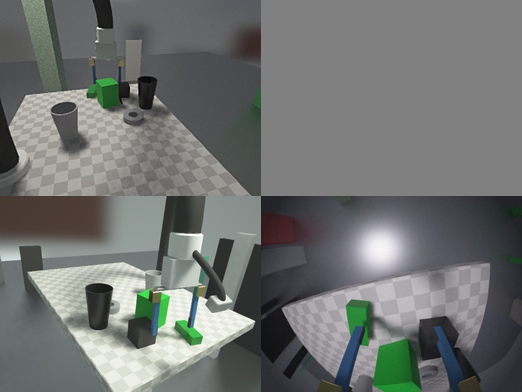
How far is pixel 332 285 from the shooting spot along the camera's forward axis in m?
1.159

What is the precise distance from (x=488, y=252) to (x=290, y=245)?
113.41 inches

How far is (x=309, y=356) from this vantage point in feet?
5.244

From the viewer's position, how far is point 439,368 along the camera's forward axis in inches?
9.57

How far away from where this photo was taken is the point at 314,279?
1138 mm

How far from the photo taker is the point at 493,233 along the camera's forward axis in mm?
789

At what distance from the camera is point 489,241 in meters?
0.851

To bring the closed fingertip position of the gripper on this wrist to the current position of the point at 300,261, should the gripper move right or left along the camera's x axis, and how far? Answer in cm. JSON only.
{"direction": "left", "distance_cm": 116.4}

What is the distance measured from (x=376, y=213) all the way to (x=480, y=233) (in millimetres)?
1286

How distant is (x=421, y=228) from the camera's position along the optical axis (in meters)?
0.902

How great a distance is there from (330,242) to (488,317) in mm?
2675

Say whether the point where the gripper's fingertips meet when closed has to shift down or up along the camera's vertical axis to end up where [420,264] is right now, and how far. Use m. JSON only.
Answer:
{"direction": "up", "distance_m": 0.362}

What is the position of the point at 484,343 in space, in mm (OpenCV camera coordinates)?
(2138, 1132, 1546)

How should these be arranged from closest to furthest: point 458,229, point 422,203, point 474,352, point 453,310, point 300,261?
point 453,310 < point 422,203 < point 458,229 < point 300,261 < point 474,352

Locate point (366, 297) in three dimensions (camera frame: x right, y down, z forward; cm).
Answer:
(-3.9, 0.6, 16.1)

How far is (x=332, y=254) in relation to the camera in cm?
102.0

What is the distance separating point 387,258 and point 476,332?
99.7cm

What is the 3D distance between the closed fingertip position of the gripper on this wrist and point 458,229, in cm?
130.9

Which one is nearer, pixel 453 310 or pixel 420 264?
pixel 453 310

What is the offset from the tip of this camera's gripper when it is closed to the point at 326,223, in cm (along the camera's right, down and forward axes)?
(-77.5, -87.6, 74.4)

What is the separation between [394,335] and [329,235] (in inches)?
50.75

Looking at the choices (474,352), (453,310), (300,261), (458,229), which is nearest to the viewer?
(453,310)

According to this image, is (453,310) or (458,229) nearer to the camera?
(453,310)

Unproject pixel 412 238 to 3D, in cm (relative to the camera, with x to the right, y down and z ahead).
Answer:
(20.9, -56.1, 95.0)

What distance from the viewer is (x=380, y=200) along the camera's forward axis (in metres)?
0.791

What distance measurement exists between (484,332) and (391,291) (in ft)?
7.852
